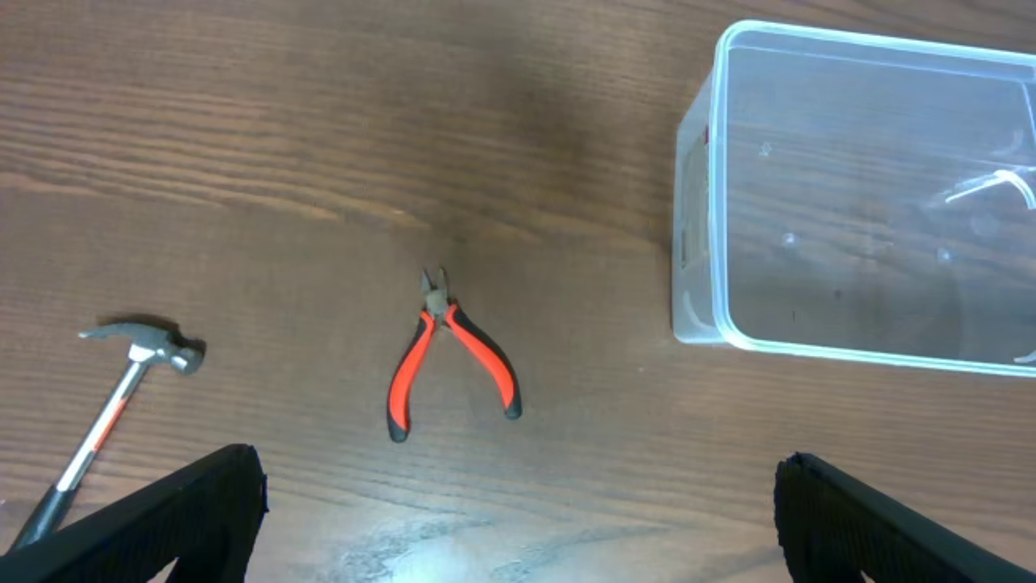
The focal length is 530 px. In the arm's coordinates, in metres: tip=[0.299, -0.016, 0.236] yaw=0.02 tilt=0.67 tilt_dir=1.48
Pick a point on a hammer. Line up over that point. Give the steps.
Hammer: at (156, 347)
Where the gripper would land: (483, 425)
Gap right in the picture ≈ -0.199 m
Gap up in the picture ≈ 0.044 m
Picture right, in the arm's axes = (cos(yaw), sin(yaw)) = (cos(0.02), sin(0.02)) = (1.000, 0.020)
Picture up, in the arm's axes = (-sin(yaw), cos(yaw)) = (-0.020, 1.000)
Move = gap right × picture right + gap up × picture up = -0.199 × (1.000, 0.020) + 0.044 × (-0.020, 1.000) = (-0.200, 0.040) m
Goal = tip + move = (0.299, -0.016) + (-0.200, 0.040) = (0.099, 0.024) m
Length of the move = √((-0.200)² + 0.040²) = 0.204 m
Lined up to begin with (within 0.02 m)? 0.204 ≥ 0.02, so no
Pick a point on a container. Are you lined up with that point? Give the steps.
Container: at (853, 209)
Where the gripper would land: (483, 425)
Gap right in the picture ≈ 0.268 m
Gap up in the picture ≈ 0.157 m
Picture right, in the arm's axes = (cos(yaw), sin(yaw)) = (cos(0.02), sin(0.02)) = (1.000, 0.020)
Picture up, in the arm's axes = (-sin(yaw), cos(yaw)) = (-0.020, 1.000)
Move = gap right × picture right + gap up × picture up = 0.268 × (1.000, 0.020) + 0.157 × (-0.020, 1.000) = (0.265, 0.162) m
Goal = tip + move = (0.299, -0.016) + (0.265, 0.162) = (0.564, 0.146) m
Length of the move = √(0.265² + 0.162²) = 0.311 m
Lined up (within 0.02 m)? 0.311 ≥ 0.02, so no
